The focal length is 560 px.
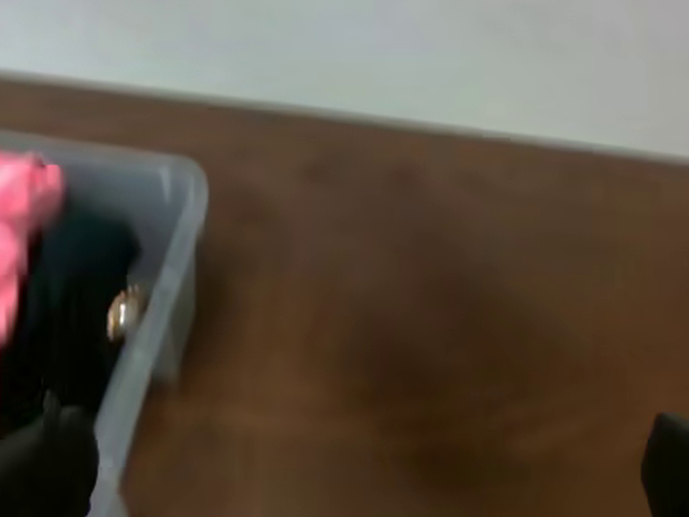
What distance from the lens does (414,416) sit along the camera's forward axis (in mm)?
410

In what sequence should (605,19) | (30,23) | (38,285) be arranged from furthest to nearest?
(30,23) → (605,19) → (38,285)

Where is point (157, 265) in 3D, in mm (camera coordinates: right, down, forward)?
(-118, 4, 357)

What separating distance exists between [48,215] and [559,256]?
420mm

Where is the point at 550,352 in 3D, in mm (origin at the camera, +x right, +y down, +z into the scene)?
(171, 78, 454)

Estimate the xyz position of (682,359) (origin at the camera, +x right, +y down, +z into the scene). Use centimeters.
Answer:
(29.0, 8.7, 46.3)

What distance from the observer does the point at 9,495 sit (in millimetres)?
76

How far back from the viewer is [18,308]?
0.882ft

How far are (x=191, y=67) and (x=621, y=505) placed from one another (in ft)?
1.781

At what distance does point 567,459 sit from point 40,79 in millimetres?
611

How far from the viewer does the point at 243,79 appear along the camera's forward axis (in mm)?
580

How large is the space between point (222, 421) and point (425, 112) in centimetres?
38.2

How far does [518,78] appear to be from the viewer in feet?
1.821

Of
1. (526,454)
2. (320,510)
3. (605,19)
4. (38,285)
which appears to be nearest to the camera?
(38,285)

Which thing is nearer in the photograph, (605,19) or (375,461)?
(375,461)

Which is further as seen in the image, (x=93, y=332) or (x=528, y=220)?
(x=528, y=220)

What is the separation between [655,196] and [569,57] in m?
0.179

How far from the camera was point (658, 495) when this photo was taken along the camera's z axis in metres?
0.090

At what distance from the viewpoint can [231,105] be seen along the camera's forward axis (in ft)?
1.953

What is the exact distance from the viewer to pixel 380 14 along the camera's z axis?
51.1 centimetres

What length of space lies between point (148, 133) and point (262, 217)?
15.5cm

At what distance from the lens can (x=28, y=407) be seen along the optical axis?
27.1 centimetres

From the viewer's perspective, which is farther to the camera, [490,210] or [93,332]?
[490,210]
